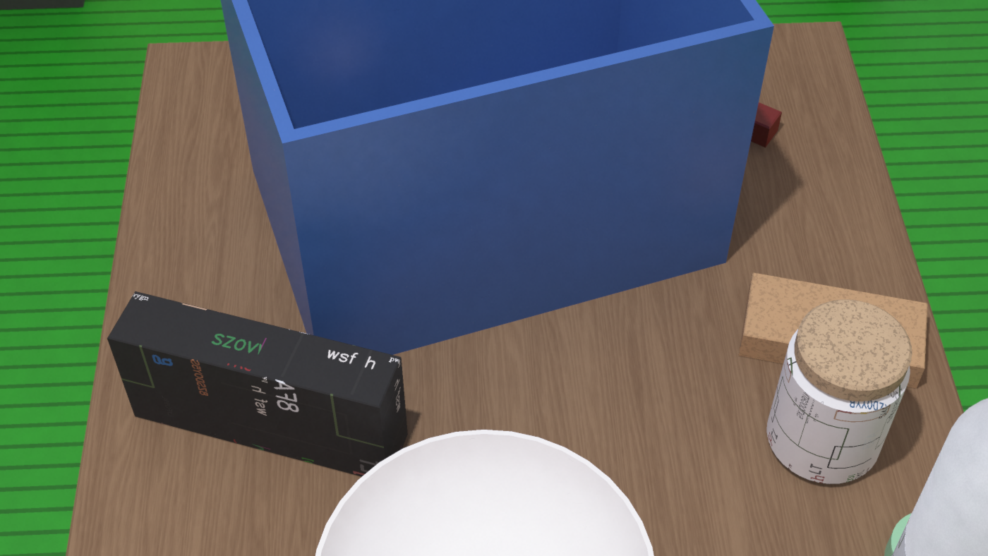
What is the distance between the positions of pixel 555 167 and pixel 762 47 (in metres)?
0.144

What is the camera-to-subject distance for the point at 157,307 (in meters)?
0.863

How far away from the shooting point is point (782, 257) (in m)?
1.004

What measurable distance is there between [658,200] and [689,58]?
0.122m

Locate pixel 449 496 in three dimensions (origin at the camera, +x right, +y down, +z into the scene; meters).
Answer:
(-0.027, 0.134, 0.854)

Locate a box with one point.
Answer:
(260, 384)

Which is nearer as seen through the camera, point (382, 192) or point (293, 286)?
point (382, 192)

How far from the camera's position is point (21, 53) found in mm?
2135

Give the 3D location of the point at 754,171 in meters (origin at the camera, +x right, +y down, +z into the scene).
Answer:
(0.198, -0.081, 1.058)

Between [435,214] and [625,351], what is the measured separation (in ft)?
0.595

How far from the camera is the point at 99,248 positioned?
1.887 metres

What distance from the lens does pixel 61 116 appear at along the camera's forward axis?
2.049 metres

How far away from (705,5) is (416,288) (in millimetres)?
261

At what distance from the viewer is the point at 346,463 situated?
0.879m

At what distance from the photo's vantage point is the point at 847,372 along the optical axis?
31.85 inches

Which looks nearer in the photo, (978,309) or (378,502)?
(378,502)

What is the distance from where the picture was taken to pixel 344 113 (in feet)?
3.385
